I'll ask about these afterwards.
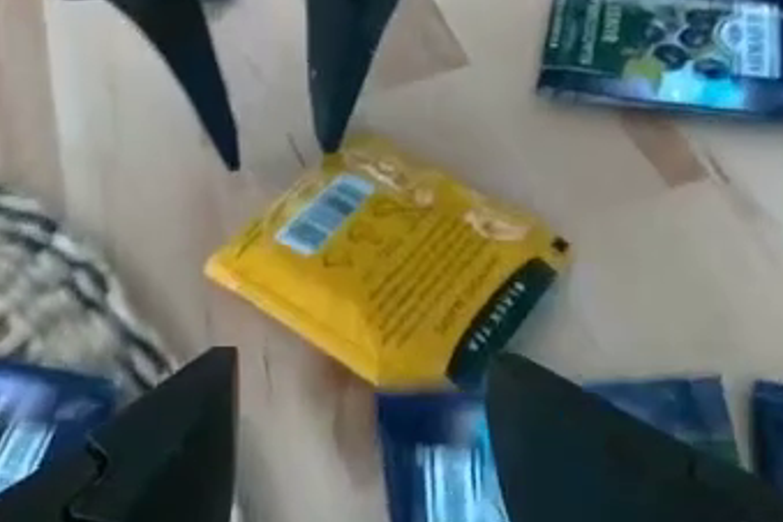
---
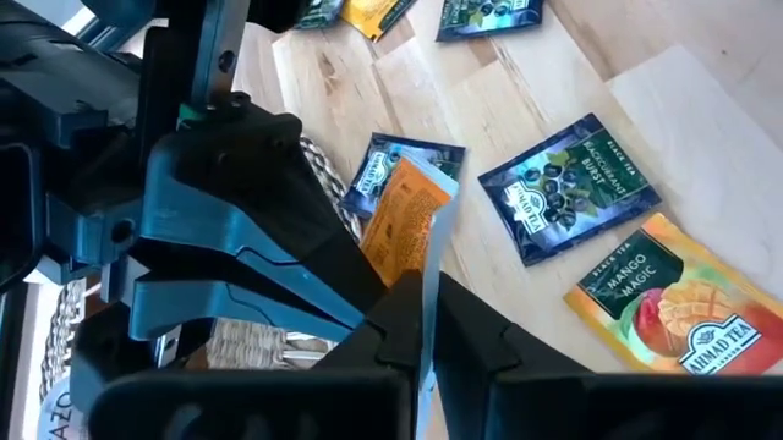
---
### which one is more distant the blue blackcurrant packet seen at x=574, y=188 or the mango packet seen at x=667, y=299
the blue blackcurrant packet

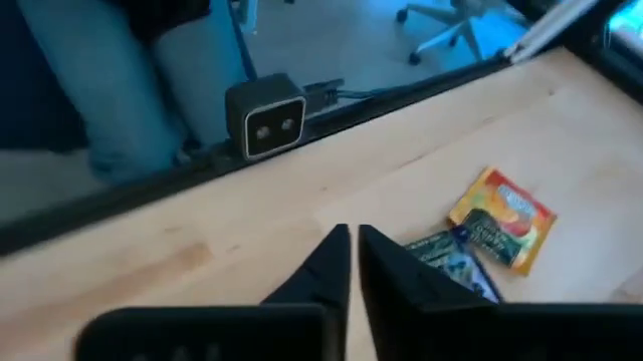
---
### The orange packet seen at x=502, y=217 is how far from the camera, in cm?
24.9 centimetres

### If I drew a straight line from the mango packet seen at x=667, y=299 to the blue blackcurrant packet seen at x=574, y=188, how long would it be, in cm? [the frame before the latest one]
7.1 centimetres

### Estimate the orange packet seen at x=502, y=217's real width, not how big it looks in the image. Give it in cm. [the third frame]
6.7 centimetres

